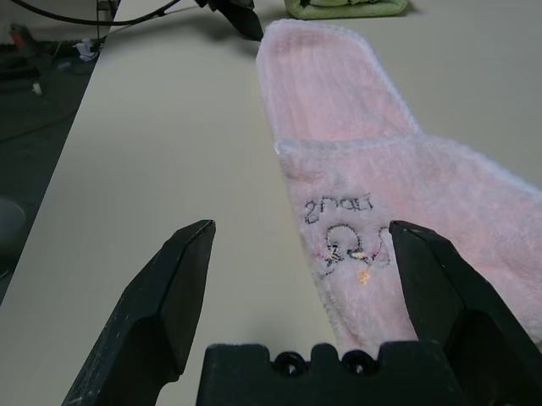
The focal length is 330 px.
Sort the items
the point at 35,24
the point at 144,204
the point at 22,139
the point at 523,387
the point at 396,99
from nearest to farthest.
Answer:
the point at 523,387, the point at 144,204, the point at 396,99, the point at 22,139, the point at 35,24

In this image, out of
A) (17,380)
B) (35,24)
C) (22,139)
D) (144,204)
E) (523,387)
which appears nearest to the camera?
(523,387)

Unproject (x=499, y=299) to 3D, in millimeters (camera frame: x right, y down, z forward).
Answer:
(55, 22, 78)

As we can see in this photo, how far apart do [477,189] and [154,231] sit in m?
0.200

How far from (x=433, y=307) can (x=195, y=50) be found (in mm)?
390

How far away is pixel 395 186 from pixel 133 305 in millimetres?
173

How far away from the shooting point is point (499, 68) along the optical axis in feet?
1.117

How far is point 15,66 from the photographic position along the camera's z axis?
2288 millimetres

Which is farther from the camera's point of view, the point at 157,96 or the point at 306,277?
the point at 157,96

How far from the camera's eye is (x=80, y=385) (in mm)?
63

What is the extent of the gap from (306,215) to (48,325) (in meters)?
0.152

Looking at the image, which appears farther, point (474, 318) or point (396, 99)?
point (396, 99)

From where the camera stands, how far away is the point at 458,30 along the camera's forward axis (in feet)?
1.336

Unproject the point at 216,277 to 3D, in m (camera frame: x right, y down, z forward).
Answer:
(-0.028, 0.041, 0.190)

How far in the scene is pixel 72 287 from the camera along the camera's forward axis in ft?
0.619

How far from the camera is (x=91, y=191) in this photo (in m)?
0.239

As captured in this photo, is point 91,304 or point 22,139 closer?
point 91,304

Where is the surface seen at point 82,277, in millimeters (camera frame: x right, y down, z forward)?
(-106, 42, 192)

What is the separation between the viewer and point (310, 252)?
0.195 m

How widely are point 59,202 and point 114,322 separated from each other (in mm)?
196

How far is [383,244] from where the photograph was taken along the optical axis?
0.614ft

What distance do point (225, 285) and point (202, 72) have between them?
0.256 meters

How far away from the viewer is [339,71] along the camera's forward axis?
0.328m
